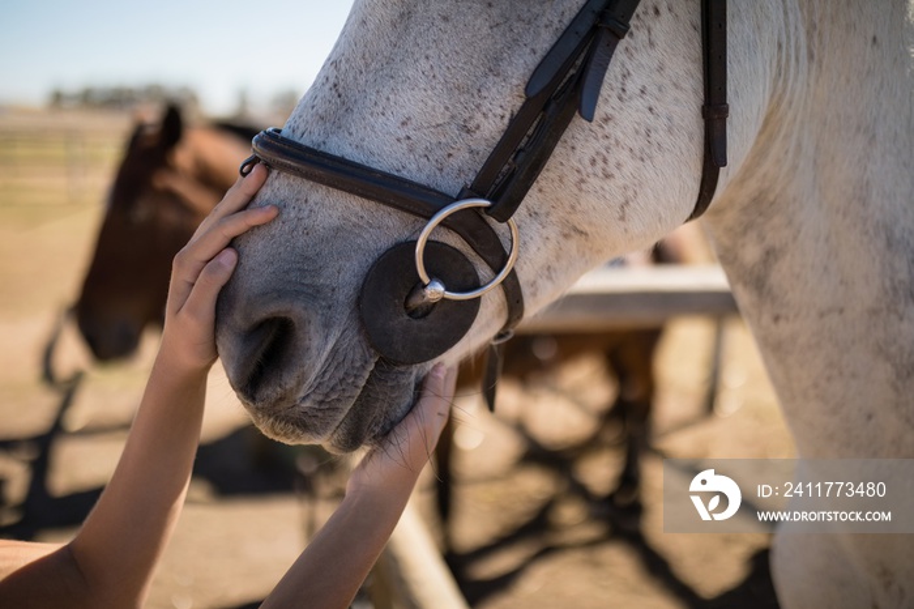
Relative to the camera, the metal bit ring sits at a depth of 686mm.
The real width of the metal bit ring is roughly 78mm.
